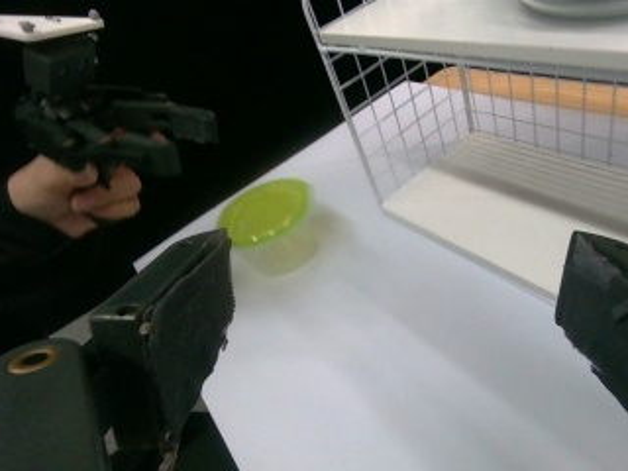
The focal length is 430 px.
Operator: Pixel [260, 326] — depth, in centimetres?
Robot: 41.3 cm
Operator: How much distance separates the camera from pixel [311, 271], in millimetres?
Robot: 441 mm
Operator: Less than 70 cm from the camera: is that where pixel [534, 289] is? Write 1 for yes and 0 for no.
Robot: 1
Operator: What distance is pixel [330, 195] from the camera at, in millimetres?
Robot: 528 mm
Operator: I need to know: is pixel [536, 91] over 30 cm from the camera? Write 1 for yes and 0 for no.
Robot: 1
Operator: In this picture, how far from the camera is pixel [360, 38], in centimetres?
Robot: 30.6 cm
